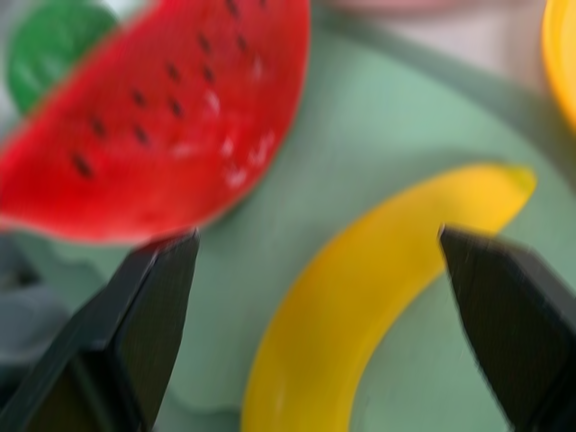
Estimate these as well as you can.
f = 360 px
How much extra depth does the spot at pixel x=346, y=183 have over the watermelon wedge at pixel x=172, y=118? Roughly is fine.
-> 1 in
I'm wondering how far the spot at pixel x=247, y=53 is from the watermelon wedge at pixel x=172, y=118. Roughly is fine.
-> 2 in
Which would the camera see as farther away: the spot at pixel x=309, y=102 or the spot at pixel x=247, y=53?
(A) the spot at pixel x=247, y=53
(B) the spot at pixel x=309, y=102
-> B
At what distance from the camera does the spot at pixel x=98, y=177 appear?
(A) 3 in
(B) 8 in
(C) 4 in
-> C
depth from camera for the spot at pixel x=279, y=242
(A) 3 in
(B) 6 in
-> B
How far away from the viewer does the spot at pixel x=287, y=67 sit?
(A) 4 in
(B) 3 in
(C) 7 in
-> C
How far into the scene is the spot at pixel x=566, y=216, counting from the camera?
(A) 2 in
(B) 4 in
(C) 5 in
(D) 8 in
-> C
